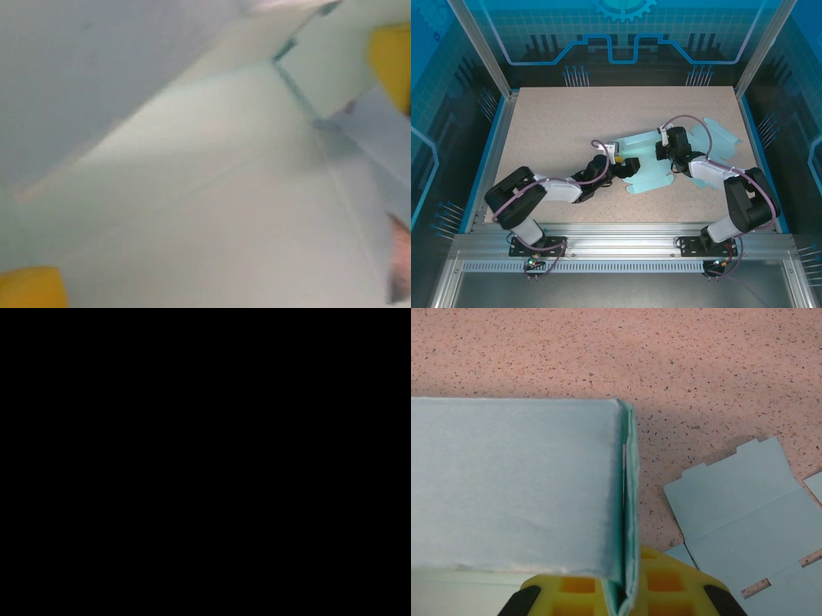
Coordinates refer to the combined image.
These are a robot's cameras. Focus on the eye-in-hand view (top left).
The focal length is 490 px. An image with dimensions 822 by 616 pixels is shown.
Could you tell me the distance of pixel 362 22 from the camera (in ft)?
0.662

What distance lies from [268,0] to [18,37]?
0.041m

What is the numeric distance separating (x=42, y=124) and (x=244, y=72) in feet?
0.534

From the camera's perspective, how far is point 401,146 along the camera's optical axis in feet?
1.100

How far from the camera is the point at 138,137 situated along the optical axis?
0.198 meters

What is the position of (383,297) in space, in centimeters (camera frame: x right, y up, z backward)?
(9.4, -7.6, -25.3)

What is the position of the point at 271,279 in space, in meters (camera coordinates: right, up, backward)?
(0.029, -0.054, -0.214)

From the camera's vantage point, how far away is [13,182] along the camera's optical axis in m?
0.086

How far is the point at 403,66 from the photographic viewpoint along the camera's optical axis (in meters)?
0.178

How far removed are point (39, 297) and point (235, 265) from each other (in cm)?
12.2

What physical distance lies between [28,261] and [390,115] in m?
0.268

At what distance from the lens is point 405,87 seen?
180 millimetres

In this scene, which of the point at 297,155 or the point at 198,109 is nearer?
the point at 198,109

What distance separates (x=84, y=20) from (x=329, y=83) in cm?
17.3

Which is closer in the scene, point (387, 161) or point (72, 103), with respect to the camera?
point (72, 103)

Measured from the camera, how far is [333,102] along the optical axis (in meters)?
0.237

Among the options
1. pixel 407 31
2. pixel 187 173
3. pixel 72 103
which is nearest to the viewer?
pixel 72 103

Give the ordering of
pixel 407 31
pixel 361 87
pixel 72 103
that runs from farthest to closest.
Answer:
pixel 361 87
pixel 407 31
pixel 72 103

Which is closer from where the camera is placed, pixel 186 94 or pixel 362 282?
pixel 186 94

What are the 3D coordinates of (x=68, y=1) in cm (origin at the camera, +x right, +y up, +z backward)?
(-2.1, 2.4, -7.9)

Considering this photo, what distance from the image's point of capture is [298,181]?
9.13 inches

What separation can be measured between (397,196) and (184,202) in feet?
0.554

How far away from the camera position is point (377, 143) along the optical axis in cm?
32.0
